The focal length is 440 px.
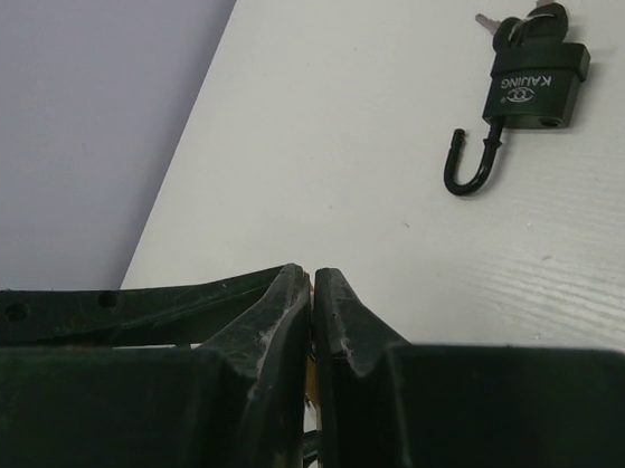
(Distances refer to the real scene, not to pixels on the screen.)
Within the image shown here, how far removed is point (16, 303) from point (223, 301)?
0.254ft

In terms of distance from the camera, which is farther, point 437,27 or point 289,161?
point 289,161

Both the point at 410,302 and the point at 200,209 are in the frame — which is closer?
the point at 410,302

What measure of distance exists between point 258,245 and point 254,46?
326mm

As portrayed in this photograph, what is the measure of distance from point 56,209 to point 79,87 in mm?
186

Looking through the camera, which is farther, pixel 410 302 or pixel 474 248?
pixel 410 302

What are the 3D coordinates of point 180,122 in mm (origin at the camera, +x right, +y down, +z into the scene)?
(-227, -193, 753)

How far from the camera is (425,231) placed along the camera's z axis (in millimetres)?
325

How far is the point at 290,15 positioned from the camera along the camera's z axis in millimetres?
581

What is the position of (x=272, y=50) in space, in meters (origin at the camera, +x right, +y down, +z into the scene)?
(-0.054, -0.249, 0.588)

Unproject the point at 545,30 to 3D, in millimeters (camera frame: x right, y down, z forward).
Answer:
(152, -133, 278)

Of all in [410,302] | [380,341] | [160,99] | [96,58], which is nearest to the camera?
[380,341]

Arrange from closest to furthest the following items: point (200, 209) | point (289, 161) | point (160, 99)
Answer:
point (289, 161), point (200, 209), point (160, 99)

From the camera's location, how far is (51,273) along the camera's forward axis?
0.680 metres

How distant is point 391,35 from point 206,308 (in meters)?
0.347

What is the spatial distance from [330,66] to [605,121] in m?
0.296

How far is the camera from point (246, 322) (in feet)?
0.310

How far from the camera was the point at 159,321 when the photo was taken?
0.178 meters

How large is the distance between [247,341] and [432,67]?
34.7 centimetres

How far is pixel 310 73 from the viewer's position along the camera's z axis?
0.502 m

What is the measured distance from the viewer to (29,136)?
2.043 ft

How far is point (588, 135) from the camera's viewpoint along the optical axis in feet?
0.851

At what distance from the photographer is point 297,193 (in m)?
0.452
